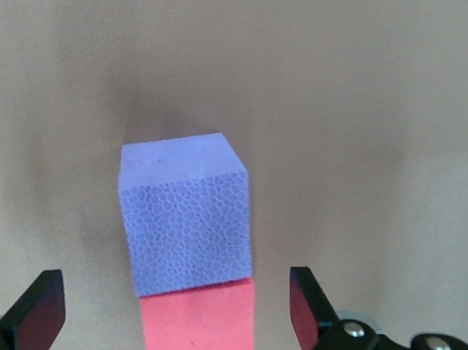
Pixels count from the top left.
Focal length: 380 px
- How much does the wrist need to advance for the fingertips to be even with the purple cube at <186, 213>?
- 0.007 m
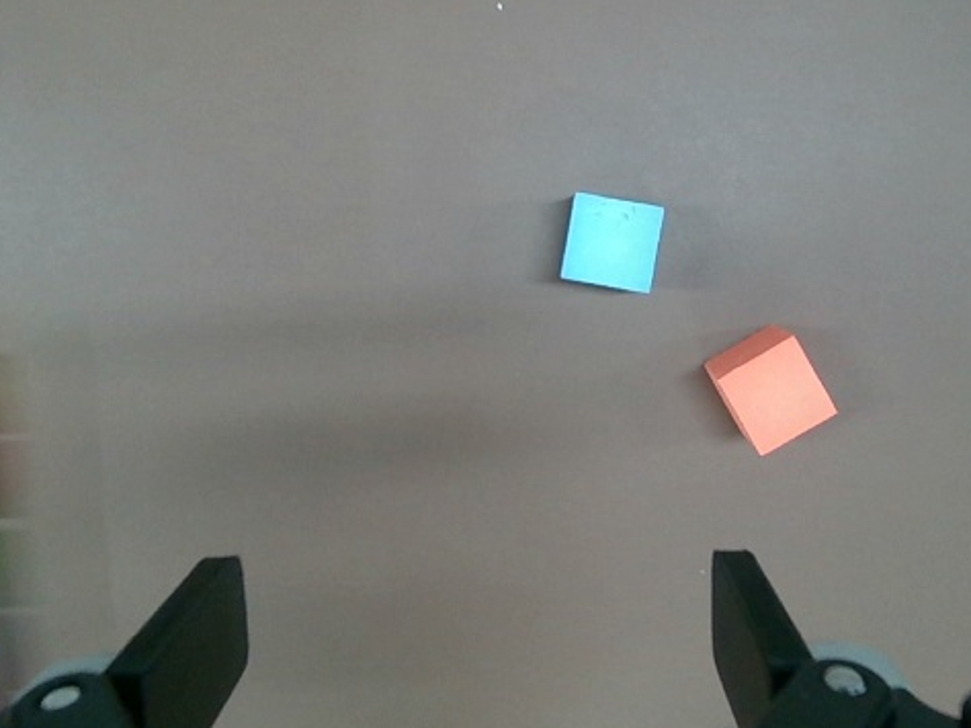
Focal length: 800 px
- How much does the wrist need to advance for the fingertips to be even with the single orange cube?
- 0.368 m
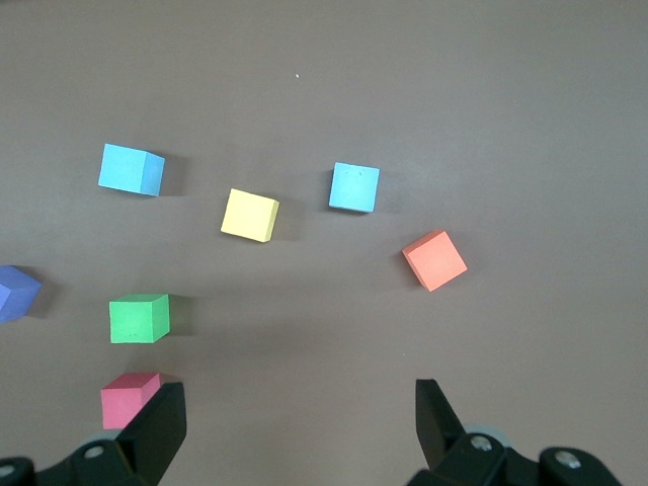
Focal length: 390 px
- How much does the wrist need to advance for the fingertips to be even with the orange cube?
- 0.373 m
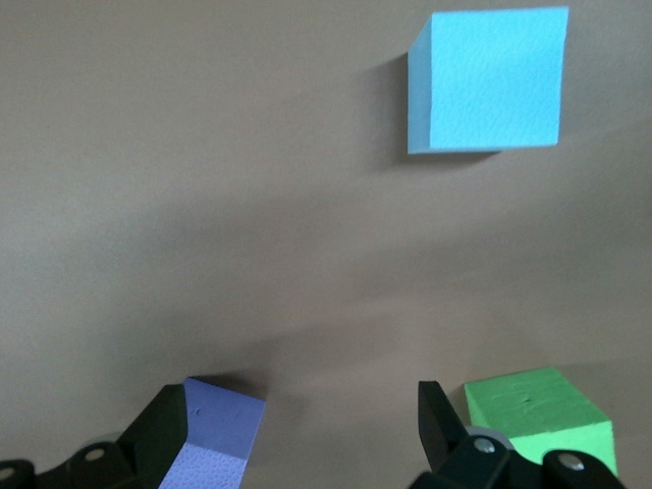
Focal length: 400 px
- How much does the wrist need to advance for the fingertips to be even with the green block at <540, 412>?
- 0.067 m
